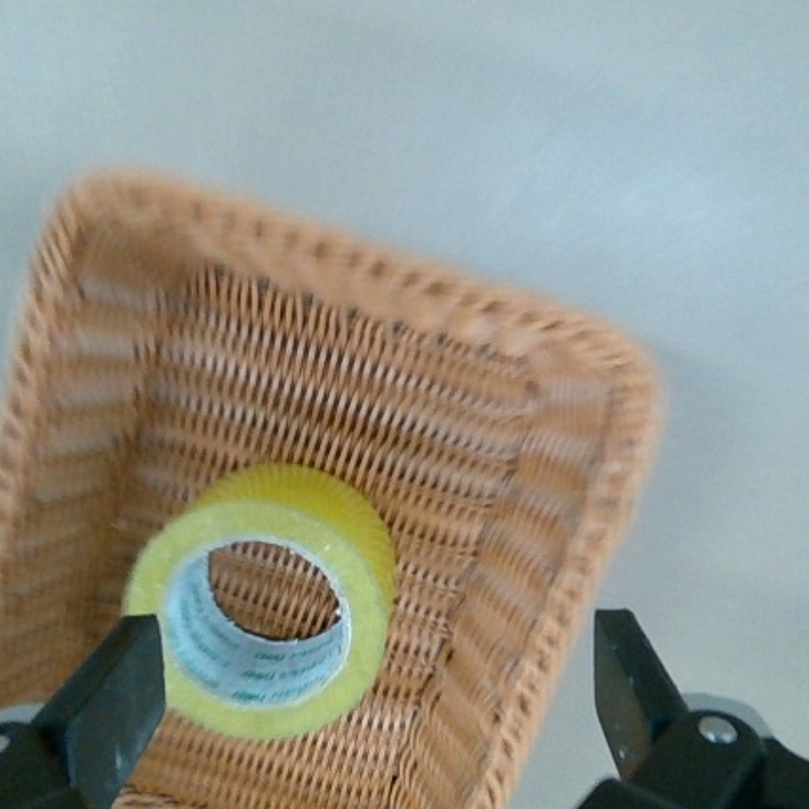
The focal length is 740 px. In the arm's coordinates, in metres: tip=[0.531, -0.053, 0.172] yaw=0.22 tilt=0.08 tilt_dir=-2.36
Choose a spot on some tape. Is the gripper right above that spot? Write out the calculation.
Tape: at (370, 556)
Spot straight below the gripper: (424, 433)
Offset right in the image ≈ -0.021 m
Offset up in the image ≈ -0.045 m
Image right, in the arm's axes = (cos(yaw), sin(yaw)) = (cos(0.22), sin(0.22)) = (0.976, 0.218)
Image up, in the arm's axes = (-sin(yaw), cos(yaw)) = (-0.218, 0.976)
Move = offset right × image right + offset up × image up = -0.021 × (0.976, 0.218) + (-0.045) × (-0.218, 0.976) = (-0.011, -0.048) m
New position = tip + move = (0.531, -0.053) + (-0.011, -0.048) = (0.520, -0.101) m
Length of the move = √((-0.011)² + (-0.048)²) = 0.049 m
Lined up (within 0.02 m)? 0.049 ≥ 0.02, so no
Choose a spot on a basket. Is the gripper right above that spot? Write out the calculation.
Basket: at (559, 468)
Spot straight below the gripper: (424, 433)
Offset right in the image ≈ 0.056 m
Offset up in the image ≈ -0.006 m
Image right, in the arm's axes = (cos(yaw), sin(yaw)) = (cos(0.22), sin(0.22)) = (0.976, 0.218)
Image up, in the arm's axes = (-sin(yaw), cos(yaw)) = (-0.218, 0.976)
Move = offset right × image right + offset up × image up = 0.056 × (0.976, 0.218) + (-0.006) × (-0.218, 0.976) = (0.056, 0.006) m
New position = tip + move = (0.531, -0.053) + (0.056, 0.006) = (0.587, -0.047) m
Length of the move = √(0.056² + 0.006²) = 0.056 m
Lined up (within 0.02 m)? 0.056 ≥ 0.02, so no
